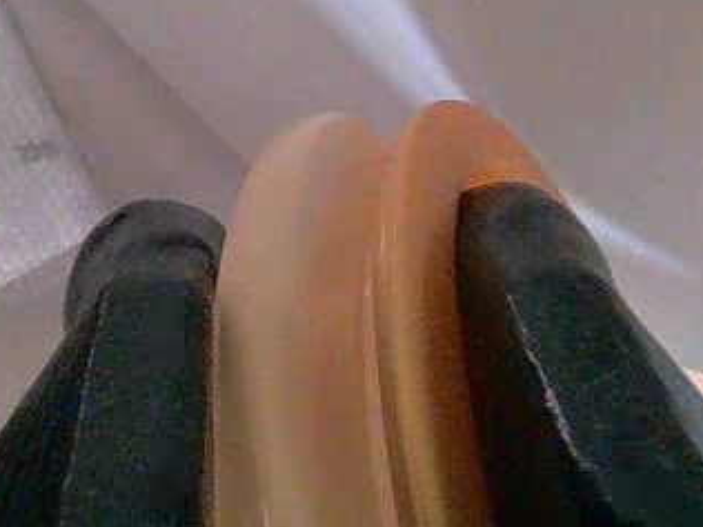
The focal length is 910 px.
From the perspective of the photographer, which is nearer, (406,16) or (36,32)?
(406,16)

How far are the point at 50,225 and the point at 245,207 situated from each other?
540 mm

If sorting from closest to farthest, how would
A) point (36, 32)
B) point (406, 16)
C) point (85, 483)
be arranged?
point (85, 483), point (406, 16), point (36, 32)

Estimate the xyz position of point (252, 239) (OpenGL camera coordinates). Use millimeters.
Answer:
(-9, 2, -83)

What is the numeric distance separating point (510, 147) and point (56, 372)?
0.239 ft

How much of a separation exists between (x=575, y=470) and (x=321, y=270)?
0.094 ft

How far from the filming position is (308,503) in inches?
2.60

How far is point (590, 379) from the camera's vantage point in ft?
0.211

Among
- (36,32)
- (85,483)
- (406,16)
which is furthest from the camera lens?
(36,32)

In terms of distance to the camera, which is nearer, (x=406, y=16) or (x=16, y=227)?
(x=406, y=16)

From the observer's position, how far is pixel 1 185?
58.1 cm

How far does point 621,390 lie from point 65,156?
57.6 centimetres

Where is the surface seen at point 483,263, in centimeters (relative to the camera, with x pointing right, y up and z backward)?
(1.1, 0.0, -7.7)

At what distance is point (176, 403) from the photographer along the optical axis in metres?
0.062

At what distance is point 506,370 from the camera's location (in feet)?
0.227

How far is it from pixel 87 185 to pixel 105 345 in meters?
0.561

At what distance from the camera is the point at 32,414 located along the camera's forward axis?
64 millimetres

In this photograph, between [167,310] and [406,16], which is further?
[406,16]

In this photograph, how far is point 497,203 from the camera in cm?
8.6

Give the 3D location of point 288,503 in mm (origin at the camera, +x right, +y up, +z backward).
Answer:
(-5, -17, -66)

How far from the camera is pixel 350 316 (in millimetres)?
78

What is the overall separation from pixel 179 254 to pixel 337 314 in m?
0.014

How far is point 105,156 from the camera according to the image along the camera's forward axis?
60.2cm
